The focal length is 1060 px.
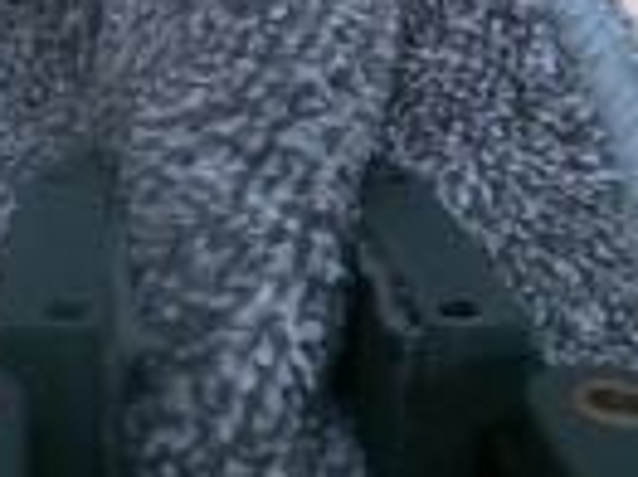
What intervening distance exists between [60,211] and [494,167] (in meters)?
0.04

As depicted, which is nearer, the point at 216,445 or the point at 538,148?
the point at 216,445

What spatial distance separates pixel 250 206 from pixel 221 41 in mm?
14

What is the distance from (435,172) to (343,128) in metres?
0.02

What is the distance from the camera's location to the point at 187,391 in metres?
0.08

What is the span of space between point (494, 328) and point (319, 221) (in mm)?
15

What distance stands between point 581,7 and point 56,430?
6.1 centimetres

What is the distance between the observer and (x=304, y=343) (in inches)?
3.10

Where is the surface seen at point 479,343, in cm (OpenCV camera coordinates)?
(1.0, 0.7, 7.3)

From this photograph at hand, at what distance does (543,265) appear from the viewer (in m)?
0.10

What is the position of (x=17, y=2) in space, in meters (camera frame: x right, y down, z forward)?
(-0.030, -0.023, 0.101)

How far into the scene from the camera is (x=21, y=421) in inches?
2.51

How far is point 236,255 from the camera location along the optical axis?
7.9 cm

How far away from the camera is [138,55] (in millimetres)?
87

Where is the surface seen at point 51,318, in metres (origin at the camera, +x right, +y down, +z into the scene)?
(-0.018, 0.006, 0.071)

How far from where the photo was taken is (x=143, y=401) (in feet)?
0.26

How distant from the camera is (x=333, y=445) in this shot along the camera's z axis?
8.2 cm

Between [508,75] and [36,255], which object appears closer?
[36,255]

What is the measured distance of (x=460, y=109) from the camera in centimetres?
9.9

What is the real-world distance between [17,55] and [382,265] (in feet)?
0.14
